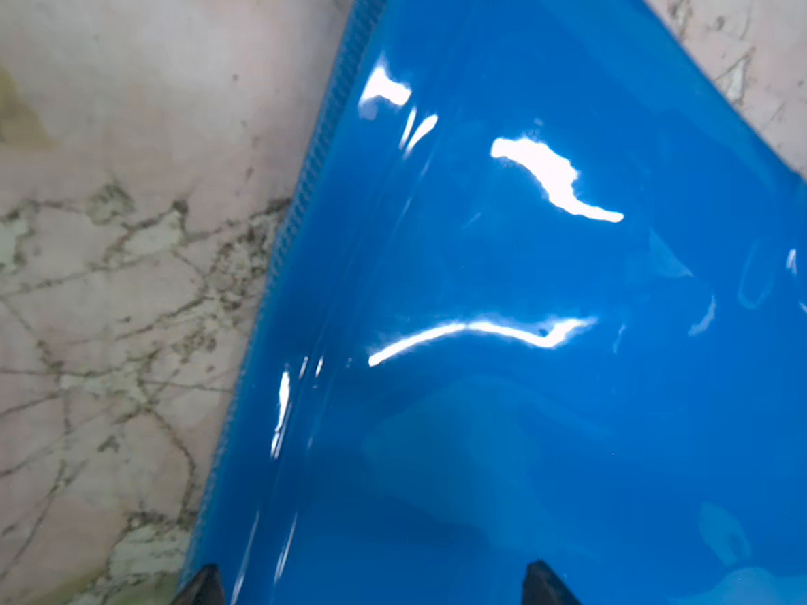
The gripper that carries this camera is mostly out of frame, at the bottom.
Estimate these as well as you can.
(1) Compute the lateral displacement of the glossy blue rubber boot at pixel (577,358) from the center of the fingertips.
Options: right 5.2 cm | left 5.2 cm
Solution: right 5.2 cm
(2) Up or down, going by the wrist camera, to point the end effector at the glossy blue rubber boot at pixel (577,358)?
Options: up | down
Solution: up
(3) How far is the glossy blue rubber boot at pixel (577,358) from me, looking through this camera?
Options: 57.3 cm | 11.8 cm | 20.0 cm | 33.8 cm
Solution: 11.8 cm
